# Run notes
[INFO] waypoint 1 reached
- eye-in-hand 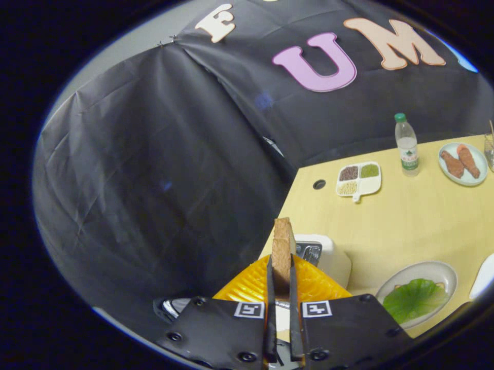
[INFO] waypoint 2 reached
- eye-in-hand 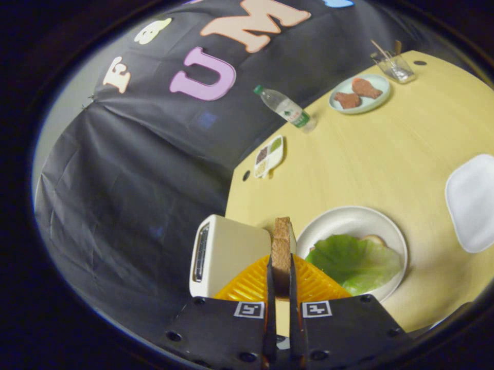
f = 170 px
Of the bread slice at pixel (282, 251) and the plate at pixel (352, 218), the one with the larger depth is the plate.
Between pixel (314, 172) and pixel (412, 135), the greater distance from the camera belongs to pixel (314, 172).
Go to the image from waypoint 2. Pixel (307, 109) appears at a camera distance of 58cm.
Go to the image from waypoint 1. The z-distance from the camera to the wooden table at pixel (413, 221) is 26cm.
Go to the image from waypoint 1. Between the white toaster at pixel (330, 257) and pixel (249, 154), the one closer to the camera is the white toaster at pixel (330, 257).
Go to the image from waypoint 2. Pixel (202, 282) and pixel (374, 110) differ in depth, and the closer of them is pixel (202, 282).
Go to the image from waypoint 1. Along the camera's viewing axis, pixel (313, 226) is 50cm out.
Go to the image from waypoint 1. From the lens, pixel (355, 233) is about 37cm away.
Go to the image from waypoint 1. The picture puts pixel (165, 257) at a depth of 65cm.
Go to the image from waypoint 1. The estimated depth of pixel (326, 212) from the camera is 50cm.
